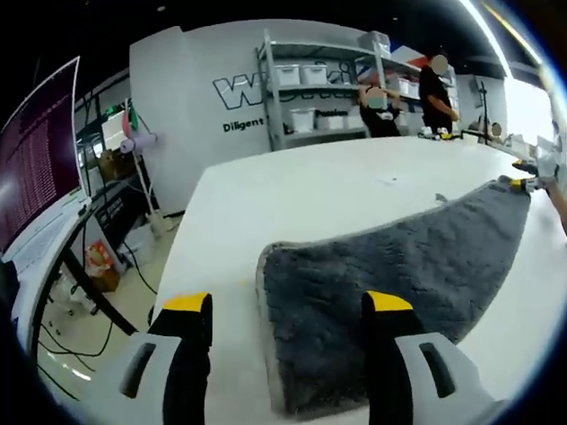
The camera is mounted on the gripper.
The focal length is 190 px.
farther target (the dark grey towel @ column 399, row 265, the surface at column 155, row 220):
the surface at column 155, row 220
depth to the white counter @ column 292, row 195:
389 millimeters
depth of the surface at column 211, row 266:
226 millimeters
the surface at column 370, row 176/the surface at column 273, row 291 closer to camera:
the surface at column 273, row 291
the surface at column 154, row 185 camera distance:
2048 millimeters
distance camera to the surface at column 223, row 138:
2248 millimeters
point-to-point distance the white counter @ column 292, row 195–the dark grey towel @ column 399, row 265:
266 millimeters
